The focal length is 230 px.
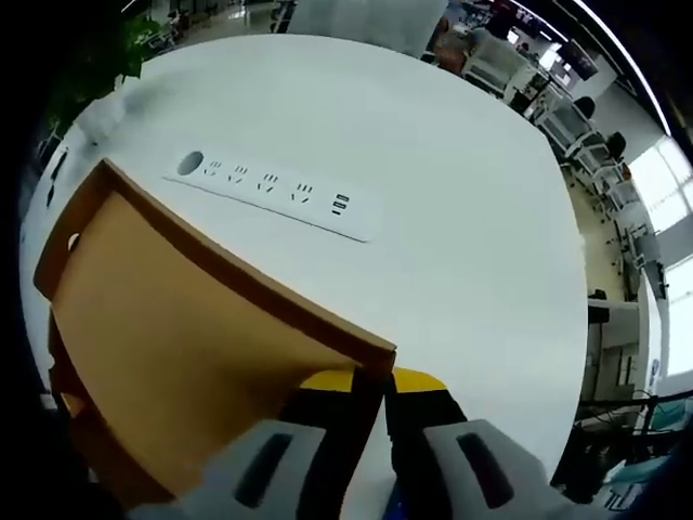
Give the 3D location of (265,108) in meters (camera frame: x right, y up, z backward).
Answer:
(-0.146, 0.234, -0.263)

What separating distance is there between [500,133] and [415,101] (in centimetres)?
20.8

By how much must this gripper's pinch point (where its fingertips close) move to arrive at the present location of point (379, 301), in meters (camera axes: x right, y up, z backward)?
(0.004, 0.021, -0.081)

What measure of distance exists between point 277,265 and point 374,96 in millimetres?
323

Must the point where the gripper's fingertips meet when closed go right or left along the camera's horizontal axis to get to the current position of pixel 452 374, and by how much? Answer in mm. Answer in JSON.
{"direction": "right", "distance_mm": 79}

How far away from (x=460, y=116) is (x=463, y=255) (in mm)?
310

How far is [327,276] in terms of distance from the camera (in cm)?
20.7

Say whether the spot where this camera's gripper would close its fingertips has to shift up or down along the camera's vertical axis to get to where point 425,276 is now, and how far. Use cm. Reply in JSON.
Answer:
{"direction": "up", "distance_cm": 4.2}

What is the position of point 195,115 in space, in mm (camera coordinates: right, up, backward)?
(-278, 247, -240)

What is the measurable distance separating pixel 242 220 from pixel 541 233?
1.420 ft

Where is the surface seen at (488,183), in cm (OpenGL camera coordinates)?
(19.3, 12.3, -29.7)

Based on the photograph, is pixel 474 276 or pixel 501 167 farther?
pixel 501 167

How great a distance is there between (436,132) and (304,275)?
0.30 meters

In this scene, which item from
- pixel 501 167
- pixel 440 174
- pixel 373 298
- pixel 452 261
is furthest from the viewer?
pixel 501 167

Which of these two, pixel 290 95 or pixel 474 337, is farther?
pixel 290 95

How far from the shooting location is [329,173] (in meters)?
0.24

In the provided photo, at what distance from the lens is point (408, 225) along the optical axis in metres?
0.24

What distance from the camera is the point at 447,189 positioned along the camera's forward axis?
0.27m

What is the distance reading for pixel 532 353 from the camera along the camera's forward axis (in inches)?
8.81

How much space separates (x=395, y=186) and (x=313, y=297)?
15.5cm

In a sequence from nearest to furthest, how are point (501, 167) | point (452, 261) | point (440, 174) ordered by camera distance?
1. point (452, 261)
2. point (440, 174)
3. point (501, 167)

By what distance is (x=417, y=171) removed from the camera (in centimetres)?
26.9

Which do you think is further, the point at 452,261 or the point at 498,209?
the point at 498,209

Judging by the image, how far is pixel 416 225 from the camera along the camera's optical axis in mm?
242

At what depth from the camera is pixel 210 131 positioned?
23.4 cm

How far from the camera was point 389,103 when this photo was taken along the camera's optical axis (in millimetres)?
314

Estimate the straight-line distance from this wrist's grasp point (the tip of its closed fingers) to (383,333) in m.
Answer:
0.07
